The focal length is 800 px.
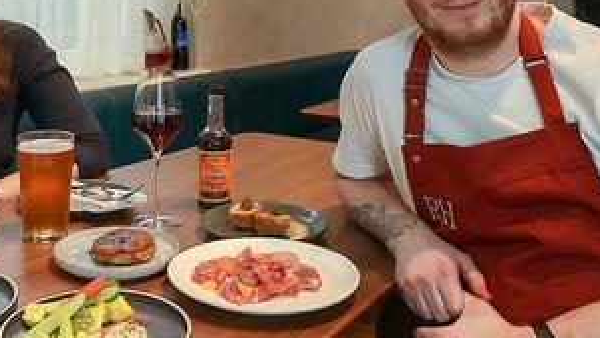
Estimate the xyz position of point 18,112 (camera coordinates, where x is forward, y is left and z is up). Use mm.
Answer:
(2035, 734, 147)

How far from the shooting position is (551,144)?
3.94 feet

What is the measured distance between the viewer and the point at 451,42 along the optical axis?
4.11 feet

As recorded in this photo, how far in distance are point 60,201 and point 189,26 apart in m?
2.59

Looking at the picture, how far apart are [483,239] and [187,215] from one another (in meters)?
0.59

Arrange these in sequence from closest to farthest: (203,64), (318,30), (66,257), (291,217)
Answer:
(66,257) → (291,217) → (203,64) → (318,30)

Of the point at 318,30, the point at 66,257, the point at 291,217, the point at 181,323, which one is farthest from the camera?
the point at 318,30

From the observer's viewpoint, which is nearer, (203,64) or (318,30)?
(203,64)

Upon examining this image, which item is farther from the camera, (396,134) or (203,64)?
(203,64)

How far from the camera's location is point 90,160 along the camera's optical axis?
72.1 inches

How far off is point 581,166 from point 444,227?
24 cm

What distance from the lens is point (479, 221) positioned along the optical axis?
1251 millimetres

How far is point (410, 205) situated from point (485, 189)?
21 cm

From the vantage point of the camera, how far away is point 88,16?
327 centimetres

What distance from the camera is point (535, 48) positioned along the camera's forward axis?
4.07 feet

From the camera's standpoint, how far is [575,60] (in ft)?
4.00

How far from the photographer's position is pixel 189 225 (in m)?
1.51

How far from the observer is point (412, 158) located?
1309 mm

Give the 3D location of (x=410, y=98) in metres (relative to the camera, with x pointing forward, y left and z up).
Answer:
(1.31, -0.18, 0.12)

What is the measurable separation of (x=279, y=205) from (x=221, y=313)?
474mm

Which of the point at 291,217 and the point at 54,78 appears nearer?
the point at 291,217

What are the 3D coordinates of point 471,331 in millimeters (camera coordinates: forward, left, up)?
(1102, -227, -215)
